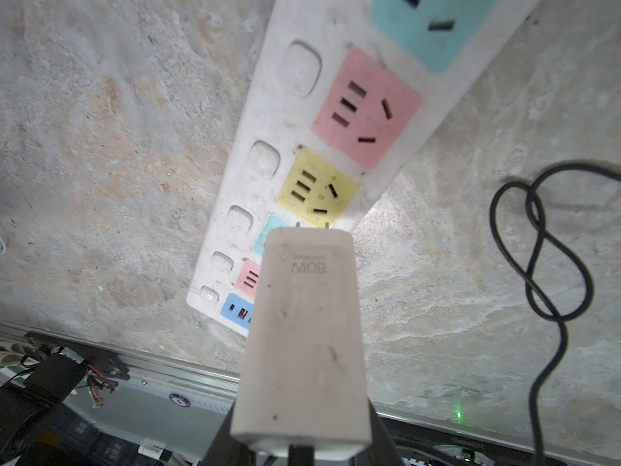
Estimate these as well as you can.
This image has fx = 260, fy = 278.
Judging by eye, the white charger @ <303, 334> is seventy-four millimetres from the camera.
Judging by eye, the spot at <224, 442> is sixty-four millimetres from the camera.
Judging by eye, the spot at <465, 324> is two hundred ten millimetres from the camera.
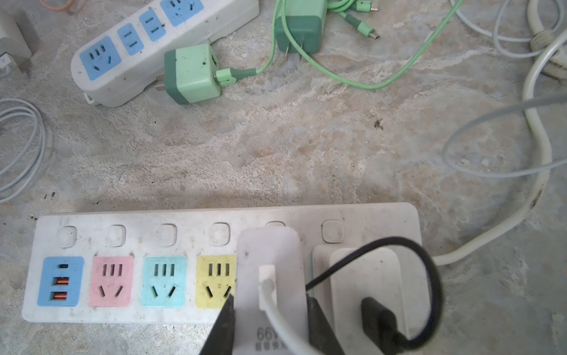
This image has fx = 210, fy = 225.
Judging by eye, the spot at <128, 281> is one hundred fifty-four millimetres from the camera.
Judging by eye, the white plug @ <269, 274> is eighty-four millimetres from the camera.
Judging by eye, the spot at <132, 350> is one hundred seventy-four millimetres from the camera.
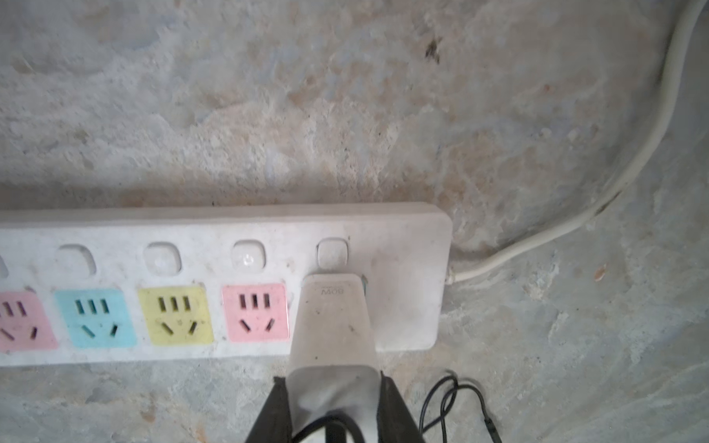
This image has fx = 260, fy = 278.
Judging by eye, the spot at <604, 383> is two hundred eight millimetres from the camera.
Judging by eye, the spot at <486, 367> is one hundred ninety millimetres from the camera.
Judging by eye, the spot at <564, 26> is one hundred thirty-four millimetres from the camera.
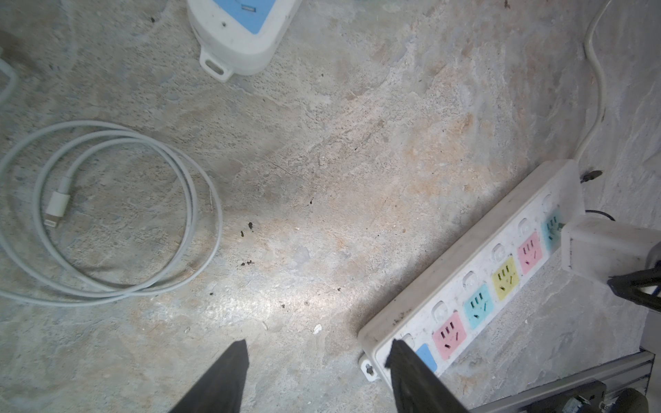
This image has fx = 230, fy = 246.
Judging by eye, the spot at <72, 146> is one hundred twenty-eight millimetres from the camera.
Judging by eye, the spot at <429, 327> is two hundred eight millimetres from the camera.
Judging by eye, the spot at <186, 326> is one hundred sixty-four millimetres from the camera.
